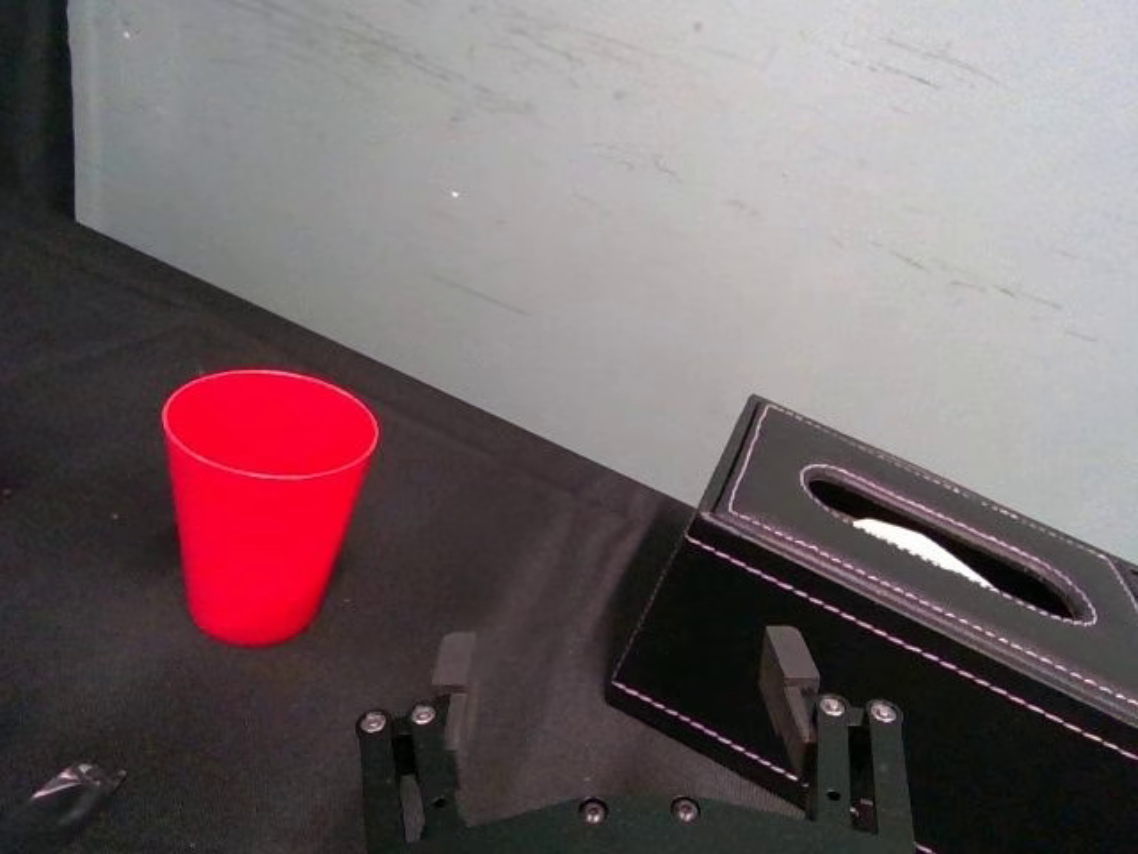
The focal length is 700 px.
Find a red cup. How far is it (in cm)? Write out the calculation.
Pixel: (271, 449)
Endpoints: (263, 371), (300, 628)
Apparent size = sqrt((300 - 263)^2 + (628 - 371)^2) = 260 px
Physical size: about 9.3 cm
Depth = focal length * physical size / apparent size = 700 * 9.3 / 260 = 25.0 cm
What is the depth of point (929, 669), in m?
0.222
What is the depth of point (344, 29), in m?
0.666
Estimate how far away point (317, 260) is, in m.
0.775
